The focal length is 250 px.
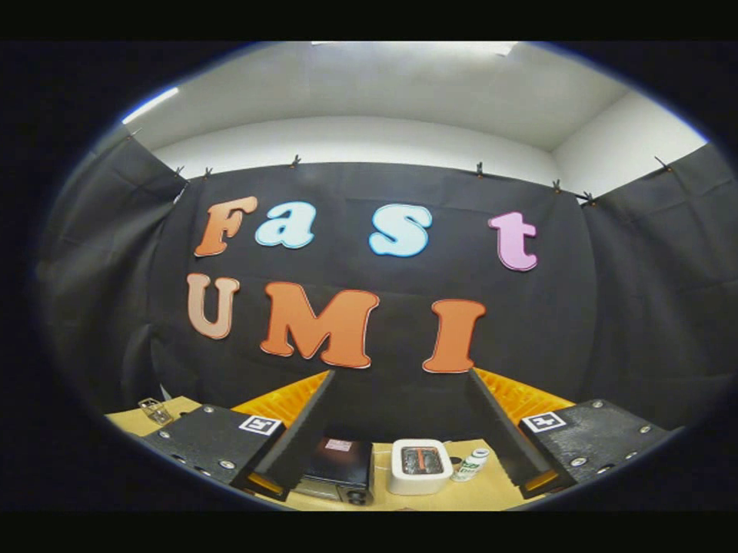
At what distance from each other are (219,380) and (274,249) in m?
0.614

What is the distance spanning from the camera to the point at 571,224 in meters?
0.773

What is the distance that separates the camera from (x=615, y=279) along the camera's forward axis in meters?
0.623

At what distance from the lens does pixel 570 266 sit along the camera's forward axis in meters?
0.730

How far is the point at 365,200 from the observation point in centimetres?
84.8

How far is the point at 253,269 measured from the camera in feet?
2.720

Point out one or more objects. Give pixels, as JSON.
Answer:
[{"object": "green label", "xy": [471, 465]}, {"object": "black toaster oven", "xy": [336, 468]}, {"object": "tan table", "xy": [467, 495]}, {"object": "white square dish", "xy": [420, 465]}]

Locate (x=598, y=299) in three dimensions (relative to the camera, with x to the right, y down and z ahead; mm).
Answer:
(908, 97, 691)

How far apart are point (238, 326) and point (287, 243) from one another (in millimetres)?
377

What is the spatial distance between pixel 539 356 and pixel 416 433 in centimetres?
50.9

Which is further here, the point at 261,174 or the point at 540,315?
the point at 261,174

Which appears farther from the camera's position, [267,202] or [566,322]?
[267,202]

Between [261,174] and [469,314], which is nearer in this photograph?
[469,314]

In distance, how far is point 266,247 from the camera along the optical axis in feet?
2.768

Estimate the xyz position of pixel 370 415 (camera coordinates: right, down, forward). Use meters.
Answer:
(-0.009, 0.496, 0.678)

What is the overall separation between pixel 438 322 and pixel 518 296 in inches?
11.52

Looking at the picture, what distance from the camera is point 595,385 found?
1.888ft

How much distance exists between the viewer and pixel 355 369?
71.7 cm
